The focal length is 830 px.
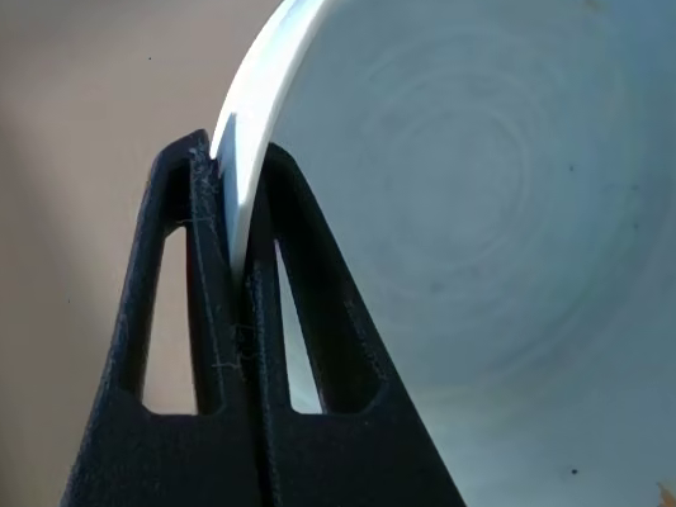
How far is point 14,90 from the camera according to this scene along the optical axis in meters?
0.324

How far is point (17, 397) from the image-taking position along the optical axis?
286 millimetres

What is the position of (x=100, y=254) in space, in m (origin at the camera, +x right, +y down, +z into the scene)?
(-0.089, 0.001, 0.299)

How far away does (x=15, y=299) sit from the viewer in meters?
0.296

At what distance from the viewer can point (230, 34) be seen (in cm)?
32.1

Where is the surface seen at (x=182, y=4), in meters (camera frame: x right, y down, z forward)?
(-0.064, -0.102, 0.328)

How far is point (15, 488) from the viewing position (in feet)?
0.908

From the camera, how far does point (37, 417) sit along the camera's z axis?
0.283 metres

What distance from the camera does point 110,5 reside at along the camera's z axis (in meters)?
0.331

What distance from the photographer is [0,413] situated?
28.5cm

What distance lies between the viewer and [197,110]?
313 millimetres

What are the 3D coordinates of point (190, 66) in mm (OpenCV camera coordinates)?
(-58, -74, 319)
